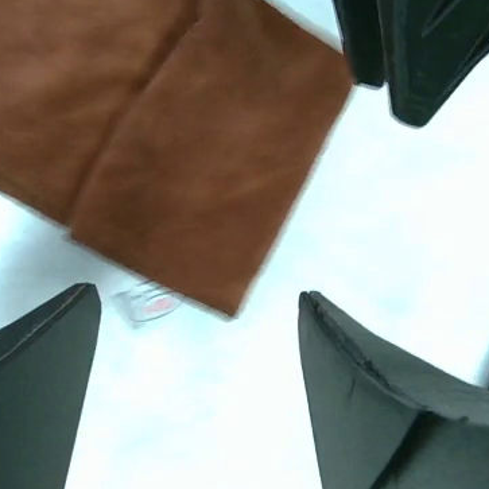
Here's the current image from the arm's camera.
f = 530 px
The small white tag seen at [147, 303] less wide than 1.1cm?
no
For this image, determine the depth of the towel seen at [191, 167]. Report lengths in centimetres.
27
